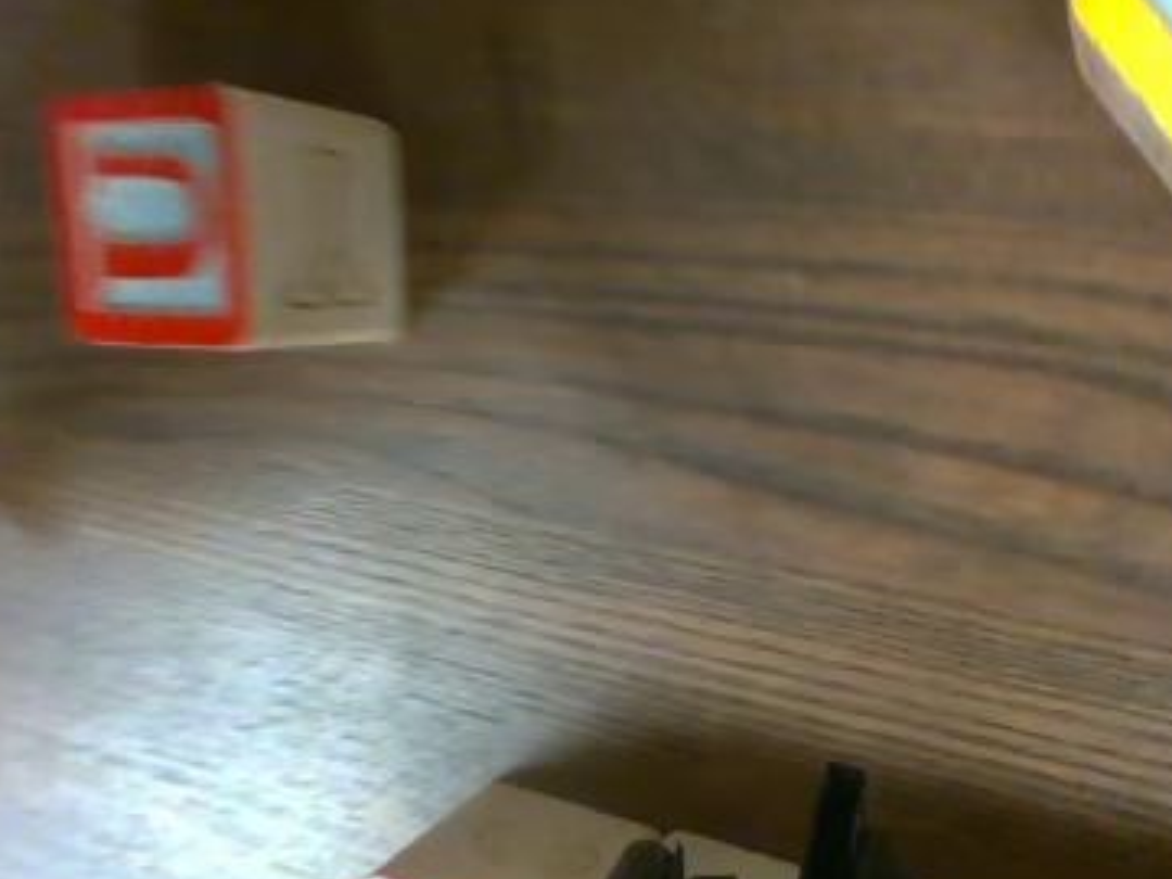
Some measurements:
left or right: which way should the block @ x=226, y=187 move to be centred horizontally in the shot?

right

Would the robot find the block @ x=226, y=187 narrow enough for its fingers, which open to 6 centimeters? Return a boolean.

True

